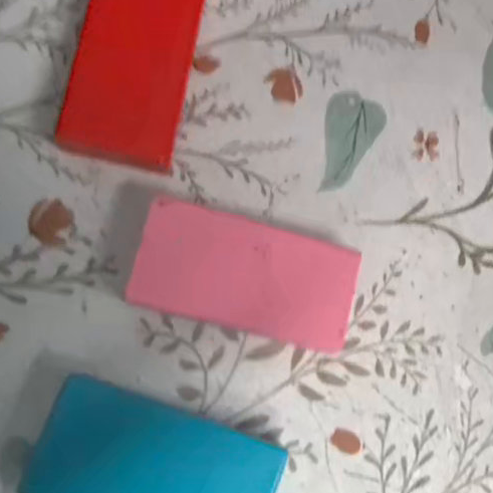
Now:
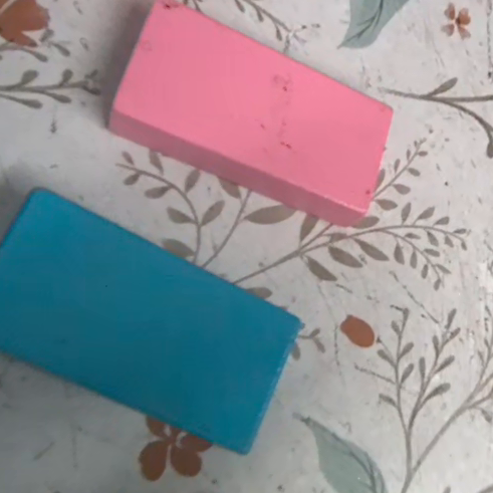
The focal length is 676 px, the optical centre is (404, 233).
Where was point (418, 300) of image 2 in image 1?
[398, 406]
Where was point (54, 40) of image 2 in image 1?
[79, 235]
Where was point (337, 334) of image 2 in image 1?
[328, 446]
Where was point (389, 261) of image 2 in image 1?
[370, 376]
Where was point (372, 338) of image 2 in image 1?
[358, 445]
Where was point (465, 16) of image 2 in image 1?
[433, 138]
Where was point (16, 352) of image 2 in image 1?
out of view
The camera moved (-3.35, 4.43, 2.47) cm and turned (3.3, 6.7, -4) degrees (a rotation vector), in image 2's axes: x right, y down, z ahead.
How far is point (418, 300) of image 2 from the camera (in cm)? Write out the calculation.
Same point in image 1: (398, 406)
Lens distortion: small, but non-square pixels can throw off triangulation
Estimated depth: about 18.0 cm
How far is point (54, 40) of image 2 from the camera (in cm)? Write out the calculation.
Same point in image 1: (79, 235)
Lens distortion: small, but non-square pixels can throw off triangulation
Estimated depth: about 15.2 cm
